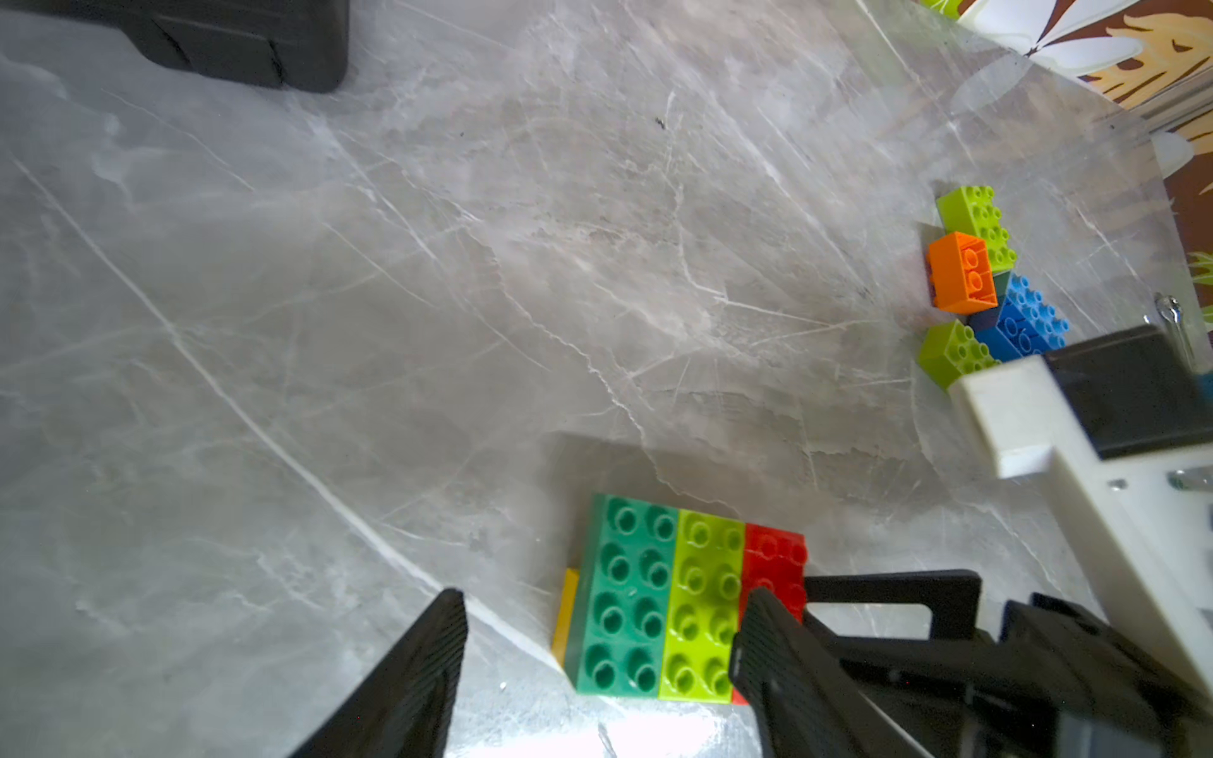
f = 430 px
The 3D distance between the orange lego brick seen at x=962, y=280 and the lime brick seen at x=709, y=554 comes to 27 centimetres.
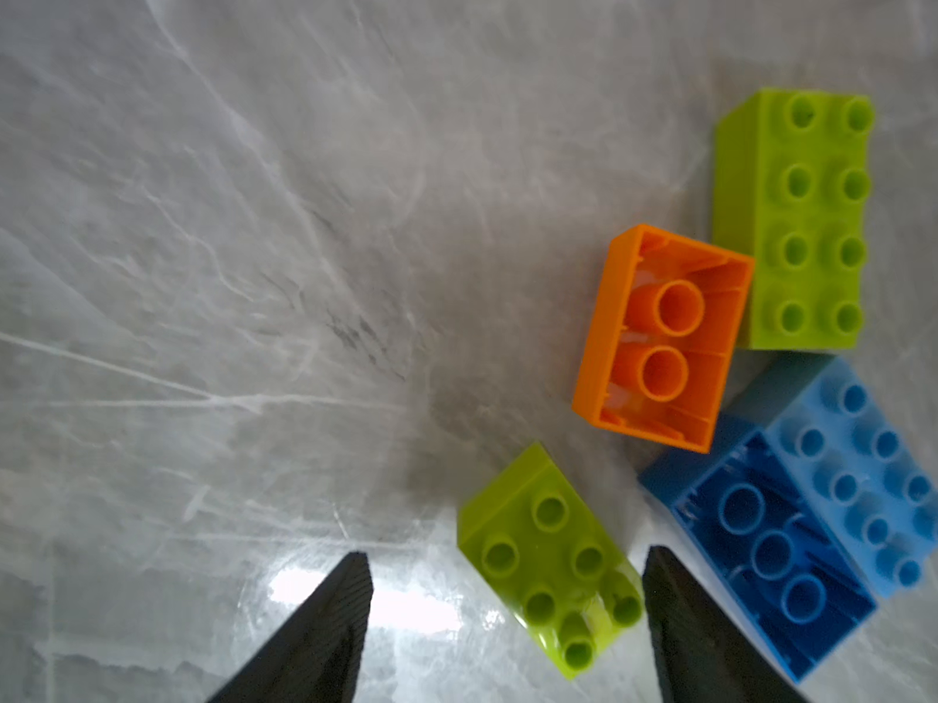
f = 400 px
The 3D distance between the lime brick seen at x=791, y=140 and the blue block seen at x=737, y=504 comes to 9 centimetres.
